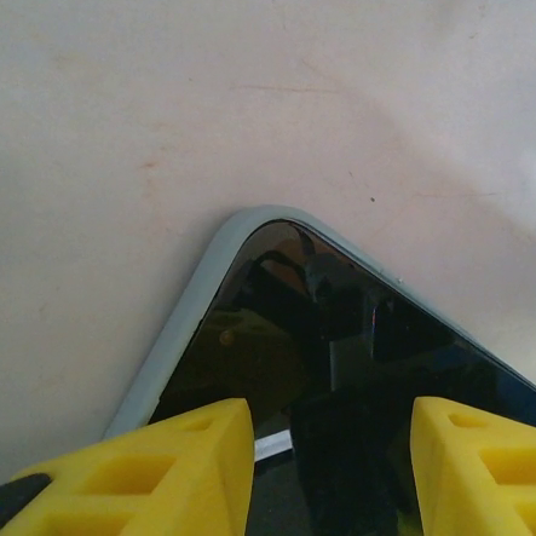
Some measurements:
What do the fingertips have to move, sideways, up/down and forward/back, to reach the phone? Left 0.8 cm, up 1.3 cm, forward 1.6 cm
